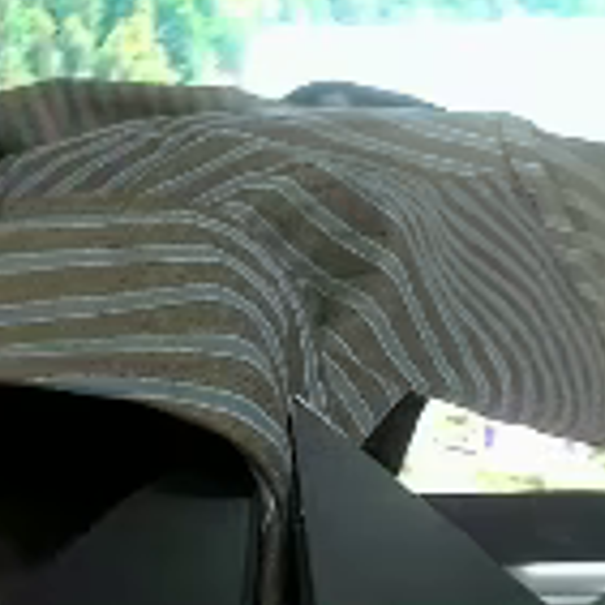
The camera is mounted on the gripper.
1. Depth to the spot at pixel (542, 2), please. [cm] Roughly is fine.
roughly 54 cm
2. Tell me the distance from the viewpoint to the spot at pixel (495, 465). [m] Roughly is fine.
roughly 0.50 m
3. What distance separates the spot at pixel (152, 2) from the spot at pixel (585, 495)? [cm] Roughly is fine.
roughly 35 cm
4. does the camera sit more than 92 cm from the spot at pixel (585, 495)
no
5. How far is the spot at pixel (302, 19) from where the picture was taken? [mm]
roughly 543 mm
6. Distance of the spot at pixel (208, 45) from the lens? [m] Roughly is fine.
roughly 0.54 m
